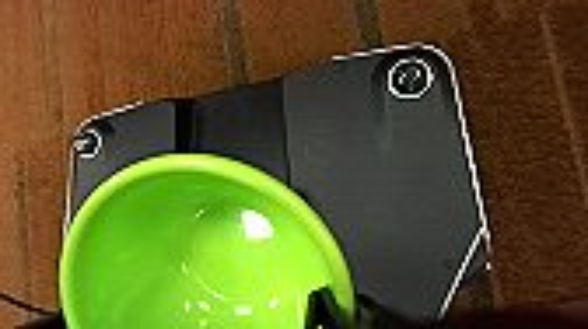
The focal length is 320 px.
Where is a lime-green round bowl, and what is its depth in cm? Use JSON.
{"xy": [201, 250], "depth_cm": 16.1}
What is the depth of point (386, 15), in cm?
68.9
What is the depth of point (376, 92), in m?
0.43
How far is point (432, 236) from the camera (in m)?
0.38
